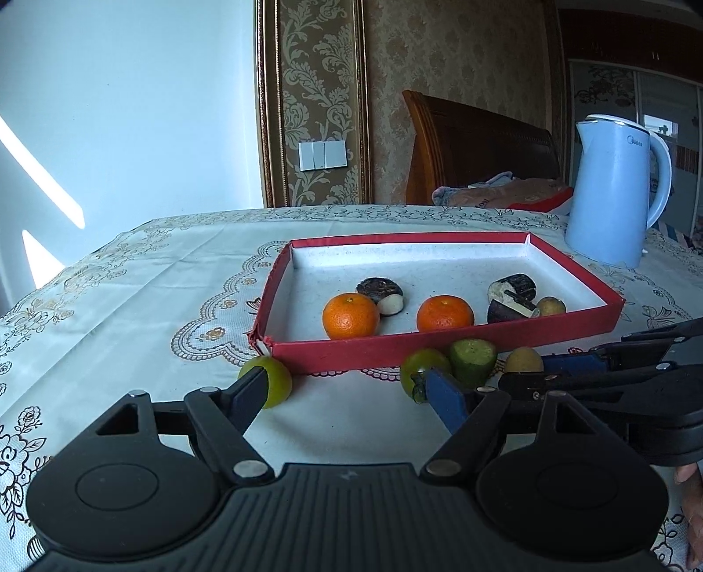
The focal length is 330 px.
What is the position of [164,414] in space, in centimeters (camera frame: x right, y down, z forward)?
(-5.5, 3.7, 8.3)

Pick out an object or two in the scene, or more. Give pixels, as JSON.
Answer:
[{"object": "round green fruit", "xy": [275, 384]}]

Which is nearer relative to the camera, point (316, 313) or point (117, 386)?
point (117, 386)

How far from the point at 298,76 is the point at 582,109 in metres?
3.36

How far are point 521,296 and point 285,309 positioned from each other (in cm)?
20.6

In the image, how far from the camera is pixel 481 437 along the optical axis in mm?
69

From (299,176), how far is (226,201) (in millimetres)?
235

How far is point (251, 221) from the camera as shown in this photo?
0.59m

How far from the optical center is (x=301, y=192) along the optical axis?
3.253ft

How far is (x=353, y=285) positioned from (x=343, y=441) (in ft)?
0.63

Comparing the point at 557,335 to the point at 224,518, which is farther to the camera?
the point at 557,335

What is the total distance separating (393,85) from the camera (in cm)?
111.1

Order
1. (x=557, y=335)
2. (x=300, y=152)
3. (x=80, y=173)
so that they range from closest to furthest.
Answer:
(x=557, y=335) → (x=80, y=173) → (x=300, y=152)

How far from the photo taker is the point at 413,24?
1.05 meters

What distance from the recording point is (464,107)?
52.87 inches

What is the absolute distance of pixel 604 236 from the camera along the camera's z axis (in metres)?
0.39

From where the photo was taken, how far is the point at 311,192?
101.0 cm

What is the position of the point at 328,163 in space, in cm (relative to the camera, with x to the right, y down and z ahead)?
(-6.4, -41.5, 100.8)
